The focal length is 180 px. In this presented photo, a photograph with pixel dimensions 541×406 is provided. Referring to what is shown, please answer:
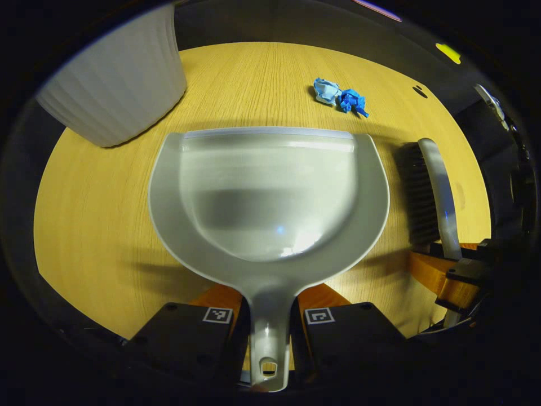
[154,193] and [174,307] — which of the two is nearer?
[174,307]

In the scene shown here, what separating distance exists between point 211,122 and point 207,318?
0.213 metres

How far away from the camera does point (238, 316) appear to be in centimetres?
7.4

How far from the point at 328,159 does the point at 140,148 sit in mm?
220

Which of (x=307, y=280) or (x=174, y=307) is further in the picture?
(x=307, y=280)

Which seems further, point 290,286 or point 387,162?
point 387,162

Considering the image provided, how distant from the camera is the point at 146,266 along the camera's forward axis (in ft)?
0.474

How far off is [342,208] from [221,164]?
0.118 m

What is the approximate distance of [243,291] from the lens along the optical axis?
9.7 cm

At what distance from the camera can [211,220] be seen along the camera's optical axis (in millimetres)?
148

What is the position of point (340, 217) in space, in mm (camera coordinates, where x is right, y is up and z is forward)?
(61, -15, 149)

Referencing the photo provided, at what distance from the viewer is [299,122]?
195 mm

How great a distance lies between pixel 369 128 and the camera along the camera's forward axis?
204 mm

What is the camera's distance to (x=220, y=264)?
121 mm

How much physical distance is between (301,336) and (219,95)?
0.282 m

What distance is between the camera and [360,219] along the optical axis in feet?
0.454

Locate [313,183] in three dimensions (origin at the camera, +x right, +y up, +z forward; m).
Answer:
(0.038, 0.020, 0.156)

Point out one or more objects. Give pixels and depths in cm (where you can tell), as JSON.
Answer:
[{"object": "crumpled blue paper", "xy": [343, 98], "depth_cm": 19.9}, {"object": "white bin", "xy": [116, 90]}, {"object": "dustpan", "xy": [269, 192], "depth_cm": 15.4}]
